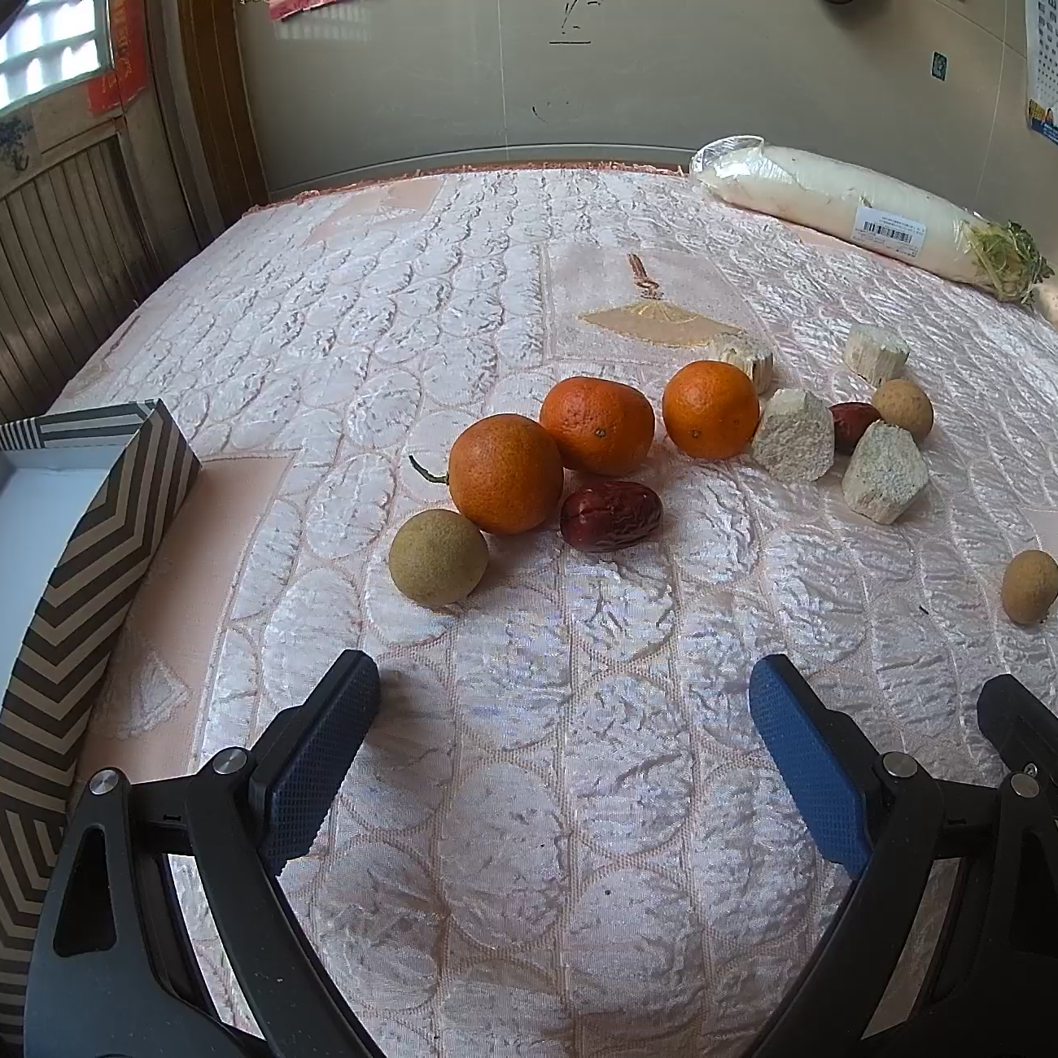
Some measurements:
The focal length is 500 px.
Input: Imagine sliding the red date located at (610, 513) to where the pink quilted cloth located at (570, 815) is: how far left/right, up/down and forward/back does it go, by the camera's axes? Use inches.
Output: 0.4 in to the left, 2.7 in down, 1.1 in back
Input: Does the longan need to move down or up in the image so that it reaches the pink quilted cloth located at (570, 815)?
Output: down
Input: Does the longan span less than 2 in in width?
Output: yep
